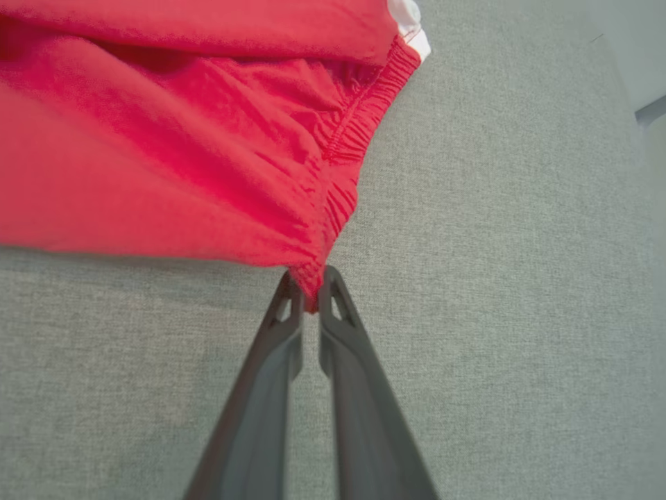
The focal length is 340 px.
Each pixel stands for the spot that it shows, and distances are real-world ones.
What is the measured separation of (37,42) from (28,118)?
3.3 cm

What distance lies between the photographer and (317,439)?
15.7 cm

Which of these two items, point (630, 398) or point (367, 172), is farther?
point (630, 398)

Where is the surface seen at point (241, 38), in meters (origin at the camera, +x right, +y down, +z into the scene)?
(-0.040, -0.094, 0.146)

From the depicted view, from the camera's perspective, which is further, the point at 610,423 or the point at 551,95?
the point at 551,95

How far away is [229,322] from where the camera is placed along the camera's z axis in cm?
14.9

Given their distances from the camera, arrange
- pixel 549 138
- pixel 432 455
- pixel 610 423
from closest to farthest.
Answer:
pixel 432 455 < pixel 610 423 < pixel 549 138

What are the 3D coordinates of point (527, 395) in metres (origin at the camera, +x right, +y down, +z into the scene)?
(0.109, 0.082, 0.201)

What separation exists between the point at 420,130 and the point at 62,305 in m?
0.205

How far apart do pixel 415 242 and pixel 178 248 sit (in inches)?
4.84

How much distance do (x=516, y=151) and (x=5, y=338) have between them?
29.4cm

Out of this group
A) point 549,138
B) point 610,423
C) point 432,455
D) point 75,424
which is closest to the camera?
point 75,424

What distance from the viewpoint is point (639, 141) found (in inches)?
11.85

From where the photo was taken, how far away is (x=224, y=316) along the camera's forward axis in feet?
0.487

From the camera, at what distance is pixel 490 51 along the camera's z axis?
0.256 meters

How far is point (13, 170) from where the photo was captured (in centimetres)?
11.6

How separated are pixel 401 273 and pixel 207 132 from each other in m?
0.117

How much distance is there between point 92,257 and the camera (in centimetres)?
13.3

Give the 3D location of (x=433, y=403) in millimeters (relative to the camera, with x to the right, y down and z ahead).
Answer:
(51, 78, 180)

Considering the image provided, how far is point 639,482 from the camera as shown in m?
0.226

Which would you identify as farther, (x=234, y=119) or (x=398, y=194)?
(x=398, y=194)

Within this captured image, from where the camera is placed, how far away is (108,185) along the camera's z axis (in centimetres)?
12.1
